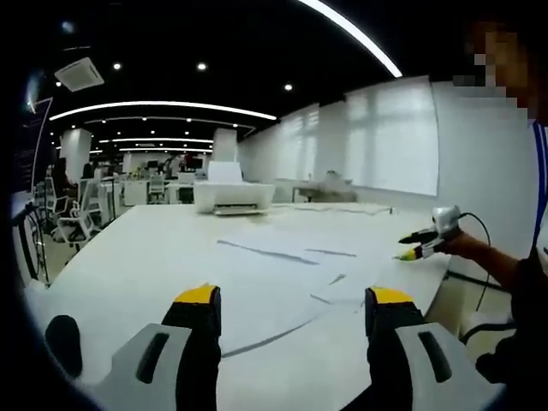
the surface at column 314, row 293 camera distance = 0.9ft
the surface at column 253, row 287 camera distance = 0.9ft
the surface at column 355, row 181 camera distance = 9.3ft
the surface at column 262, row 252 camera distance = 1.5ft
